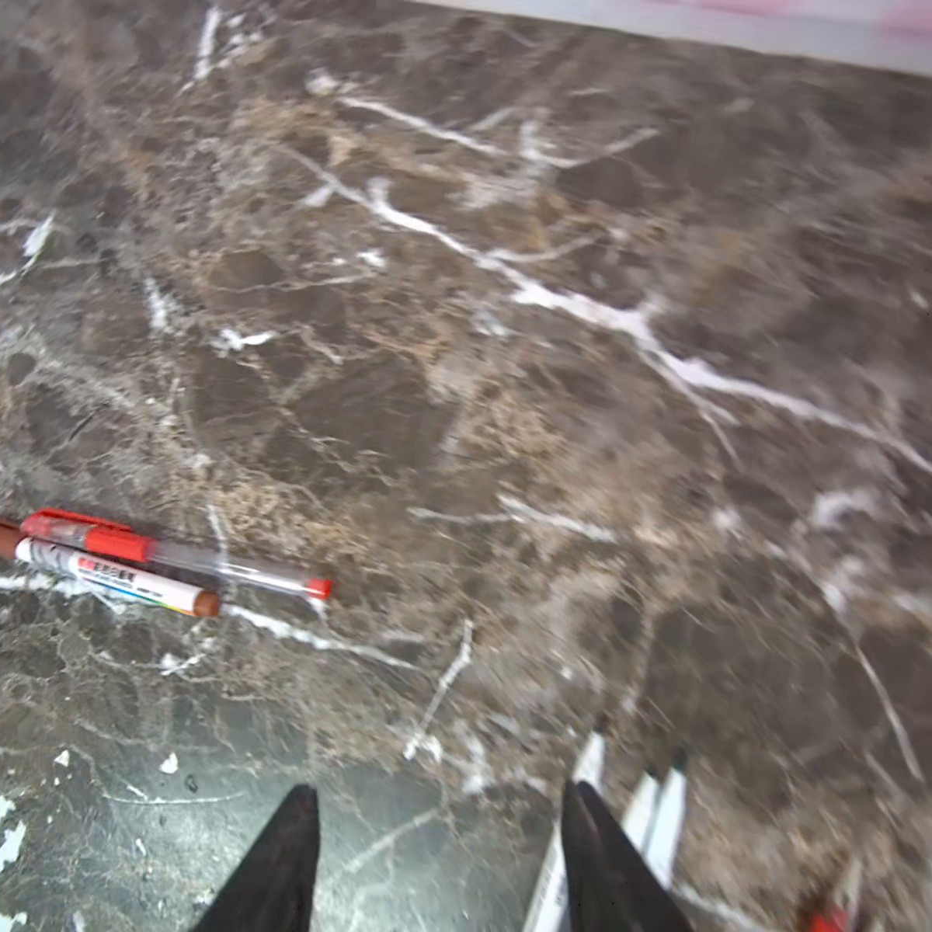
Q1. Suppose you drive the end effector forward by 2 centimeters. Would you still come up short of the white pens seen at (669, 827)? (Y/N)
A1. Y.

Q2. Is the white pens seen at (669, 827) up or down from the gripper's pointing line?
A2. Move down.

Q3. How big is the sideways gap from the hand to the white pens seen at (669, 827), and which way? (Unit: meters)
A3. About 0.082 meters to the right.

